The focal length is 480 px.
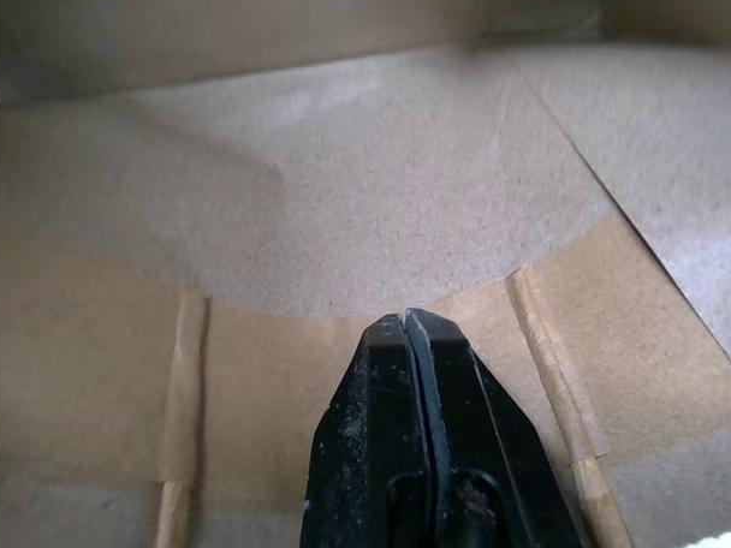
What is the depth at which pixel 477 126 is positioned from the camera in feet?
0.516

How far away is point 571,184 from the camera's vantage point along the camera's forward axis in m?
0.131

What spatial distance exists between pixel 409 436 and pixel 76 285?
0.311 ft

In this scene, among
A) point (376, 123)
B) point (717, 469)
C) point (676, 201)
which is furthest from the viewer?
point (376, 123)

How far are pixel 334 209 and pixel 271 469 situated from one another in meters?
0.078

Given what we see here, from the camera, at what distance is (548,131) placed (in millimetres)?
148

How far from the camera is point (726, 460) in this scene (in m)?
0.077

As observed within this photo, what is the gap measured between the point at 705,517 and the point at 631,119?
11.0cm

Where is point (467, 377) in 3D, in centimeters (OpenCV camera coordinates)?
(1.5, 1.6, 7.2)

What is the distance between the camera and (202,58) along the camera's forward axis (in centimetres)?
18.6

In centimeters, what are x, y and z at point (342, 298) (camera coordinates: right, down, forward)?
(-0.6, 0.6, 12.0)

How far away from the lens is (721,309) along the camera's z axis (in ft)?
0.302

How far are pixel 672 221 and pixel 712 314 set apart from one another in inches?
1.02

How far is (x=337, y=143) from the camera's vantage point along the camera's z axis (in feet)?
0.534

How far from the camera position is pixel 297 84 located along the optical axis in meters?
0.184

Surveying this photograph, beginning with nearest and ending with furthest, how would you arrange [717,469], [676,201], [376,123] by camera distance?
[717,469]
[676,201]
[376,123]

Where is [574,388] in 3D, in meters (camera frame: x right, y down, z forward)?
(0.039, 0.022, 0.089)

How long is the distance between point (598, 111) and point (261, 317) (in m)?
0.120

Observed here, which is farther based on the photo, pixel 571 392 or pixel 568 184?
pixel 568 184

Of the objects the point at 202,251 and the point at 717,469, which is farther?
the point at 202,251

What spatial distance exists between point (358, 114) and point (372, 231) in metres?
0.059

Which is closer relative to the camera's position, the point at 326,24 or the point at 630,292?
the point at 630,292

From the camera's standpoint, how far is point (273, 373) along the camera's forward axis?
4.14 inches
